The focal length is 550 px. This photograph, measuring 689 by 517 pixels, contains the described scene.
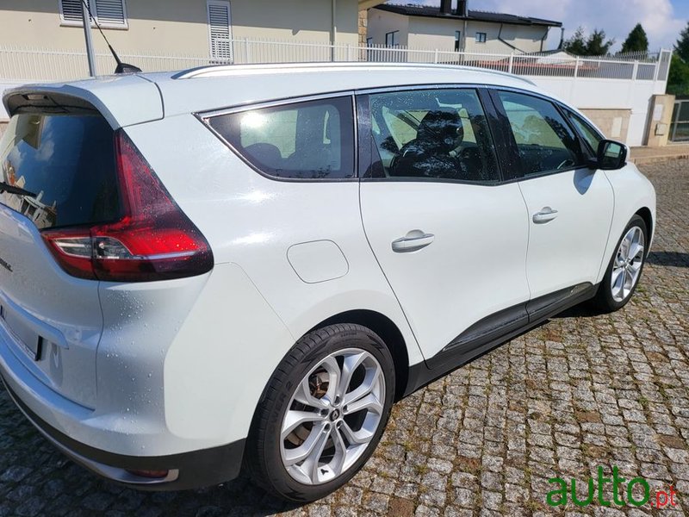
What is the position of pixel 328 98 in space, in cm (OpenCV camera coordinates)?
(-7, -67, 230)

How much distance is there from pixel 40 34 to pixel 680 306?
17.1 meters

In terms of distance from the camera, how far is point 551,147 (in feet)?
11.6

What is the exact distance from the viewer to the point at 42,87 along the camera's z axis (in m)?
2.21

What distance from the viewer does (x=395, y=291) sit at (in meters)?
2.40

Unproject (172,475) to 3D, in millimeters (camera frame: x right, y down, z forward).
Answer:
(-598, 754, 1912)

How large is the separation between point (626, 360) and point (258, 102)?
297cm

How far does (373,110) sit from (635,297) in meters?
3.44

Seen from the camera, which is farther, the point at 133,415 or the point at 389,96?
the point at 389,96

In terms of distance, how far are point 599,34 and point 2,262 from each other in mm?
65101

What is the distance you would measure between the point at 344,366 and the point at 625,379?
207 centimetres

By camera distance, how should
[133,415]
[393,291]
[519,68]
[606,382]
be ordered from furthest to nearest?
[519,68] → [606,382] → [393,291] → [133,415]

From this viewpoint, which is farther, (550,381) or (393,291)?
(550,381)

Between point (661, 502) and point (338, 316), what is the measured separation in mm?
1629

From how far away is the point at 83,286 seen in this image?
183cm

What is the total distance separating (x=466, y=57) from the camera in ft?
52.7

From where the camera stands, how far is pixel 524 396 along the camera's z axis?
321cm

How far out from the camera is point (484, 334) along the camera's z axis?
301 centimetres

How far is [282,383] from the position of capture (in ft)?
6.72

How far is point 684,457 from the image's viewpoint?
2670mm

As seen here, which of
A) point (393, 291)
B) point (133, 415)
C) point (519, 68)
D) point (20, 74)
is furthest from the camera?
point (519, 68)

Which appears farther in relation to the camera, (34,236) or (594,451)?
(594,451)

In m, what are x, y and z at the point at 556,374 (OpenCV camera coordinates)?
(1.33, 0.73, 3.46)
